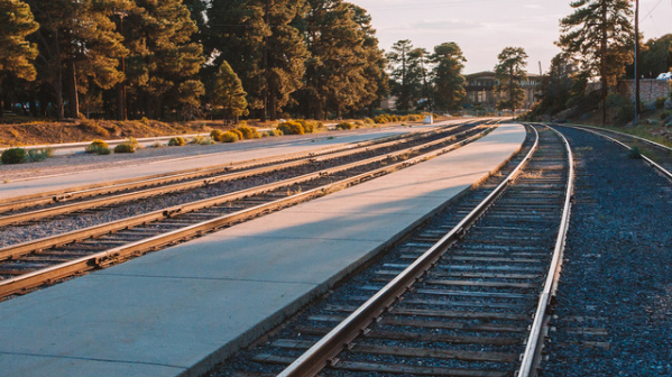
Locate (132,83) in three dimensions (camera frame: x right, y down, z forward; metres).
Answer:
(-17.51, -8.97, 63.55)

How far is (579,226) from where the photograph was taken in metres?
12.1

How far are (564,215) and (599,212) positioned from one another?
5.88ft

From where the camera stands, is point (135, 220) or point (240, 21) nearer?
point (135, 220)

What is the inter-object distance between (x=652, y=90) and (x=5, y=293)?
7927 cm

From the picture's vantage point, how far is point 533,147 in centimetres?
3424

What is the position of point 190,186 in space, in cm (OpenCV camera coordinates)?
(-355, -2, 1782)

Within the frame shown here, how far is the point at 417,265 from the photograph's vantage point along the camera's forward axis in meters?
8.39

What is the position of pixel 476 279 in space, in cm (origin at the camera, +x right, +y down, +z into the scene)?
(158, 104, 828)

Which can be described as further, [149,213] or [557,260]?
[149,213]

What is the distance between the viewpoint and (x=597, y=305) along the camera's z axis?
7.32 metres

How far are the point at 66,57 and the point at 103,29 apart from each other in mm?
4784

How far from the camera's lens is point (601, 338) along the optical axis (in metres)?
6.27

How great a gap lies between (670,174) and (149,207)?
44.3ft

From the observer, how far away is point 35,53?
46034mm

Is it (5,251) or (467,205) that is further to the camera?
(467,205)

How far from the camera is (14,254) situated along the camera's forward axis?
9.44 m

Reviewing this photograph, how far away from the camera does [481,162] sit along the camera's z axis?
2415 centimetres

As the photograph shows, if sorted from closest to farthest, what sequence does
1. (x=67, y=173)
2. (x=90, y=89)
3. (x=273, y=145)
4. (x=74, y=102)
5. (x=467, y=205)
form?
(x=467, y=205)
(x=67, y=173)
(x=273, y=145)
(x=74, y=102)
(x=90, y=89)

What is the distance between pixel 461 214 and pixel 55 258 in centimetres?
694

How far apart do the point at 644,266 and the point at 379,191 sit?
7.63m

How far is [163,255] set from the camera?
30.6 ft

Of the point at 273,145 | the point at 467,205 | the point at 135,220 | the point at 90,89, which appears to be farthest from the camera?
the point at 90,89
